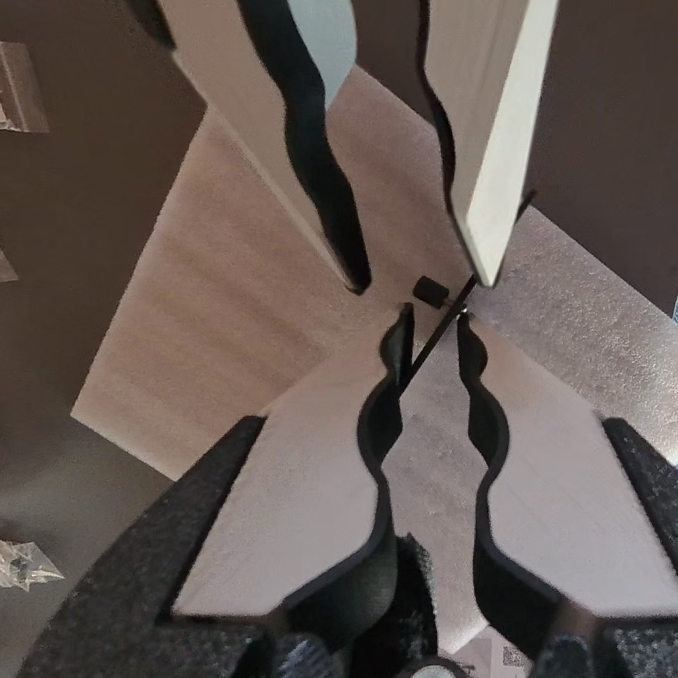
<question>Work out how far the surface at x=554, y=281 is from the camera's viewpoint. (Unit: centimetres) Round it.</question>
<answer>About 25 centimetres</answer>
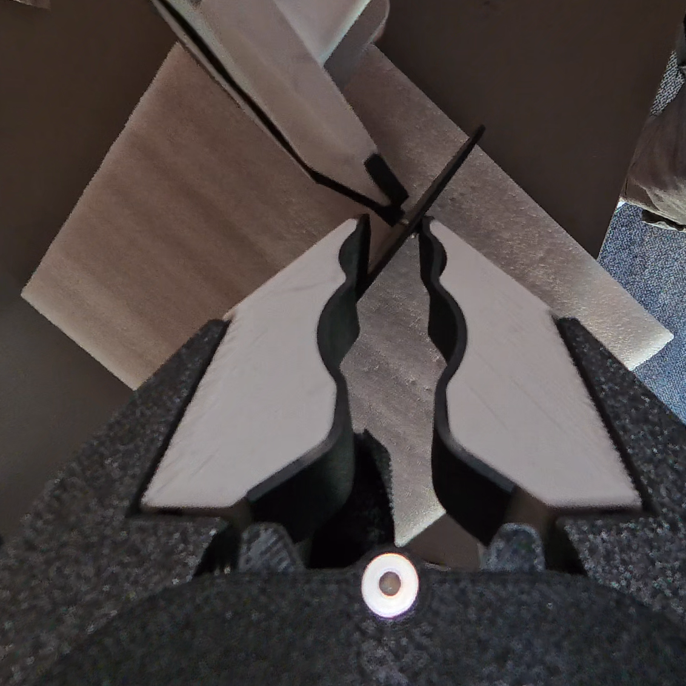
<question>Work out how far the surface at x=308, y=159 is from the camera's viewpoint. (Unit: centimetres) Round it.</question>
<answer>About 13 centimetres</answer>
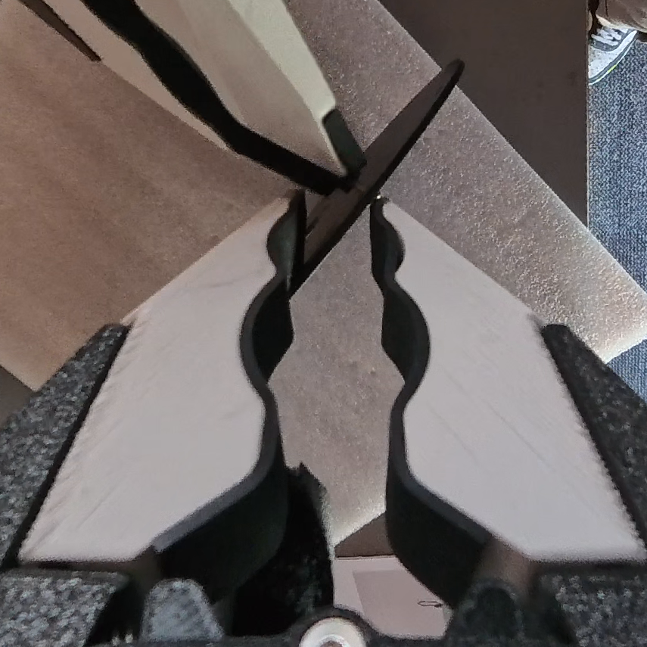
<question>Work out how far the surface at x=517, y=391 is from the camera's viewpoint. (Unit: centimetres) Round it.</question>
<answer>About 8 centimetres</answer>
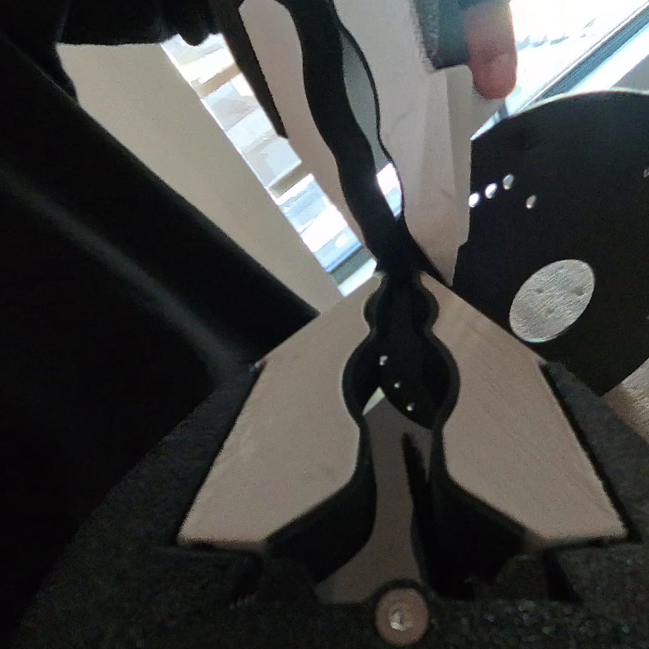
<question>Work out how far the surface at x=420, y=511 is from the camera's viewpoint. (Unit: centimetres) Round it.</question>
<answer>About 24 centimetres</answer>
